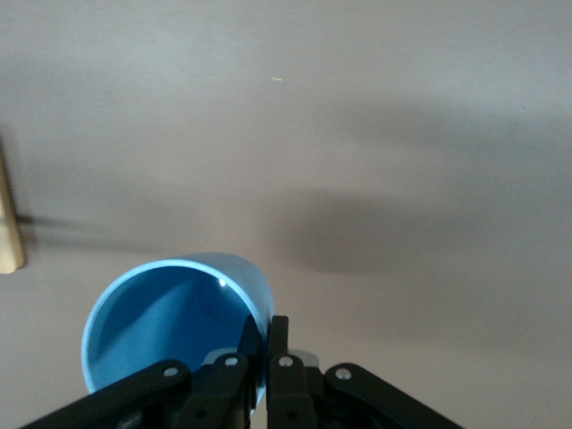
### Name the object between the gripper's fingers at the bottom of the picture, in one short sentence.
It is a blue cup.

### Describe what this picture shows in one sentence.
A black gripper holds the rim of a blue cup above a plain grey surface, with part of a tan object showing at the left edge.

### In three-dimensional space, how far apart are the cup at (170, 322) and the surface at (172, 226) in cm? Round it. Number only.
18

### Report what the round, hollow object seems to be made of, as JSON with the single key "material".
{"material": "plastic"}

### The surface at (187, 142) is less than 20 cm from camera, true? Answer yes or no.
no

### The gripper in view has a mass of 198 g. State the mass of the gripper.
198 g

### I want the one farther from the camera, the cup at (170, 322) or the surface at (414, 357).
surface at (414, 357)

